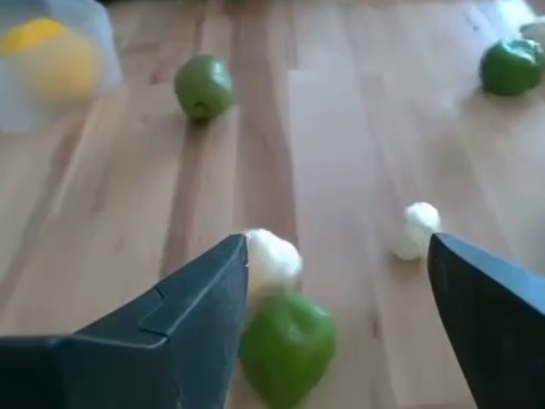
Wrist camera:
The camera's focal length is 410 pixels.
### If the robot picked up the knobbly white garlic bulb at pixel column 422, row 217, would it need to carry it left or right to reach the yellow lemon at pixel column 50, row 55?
left

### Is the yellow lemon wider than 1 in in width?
Yes

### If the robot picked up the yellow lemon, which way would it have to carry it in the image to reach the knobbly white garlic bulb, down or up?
down

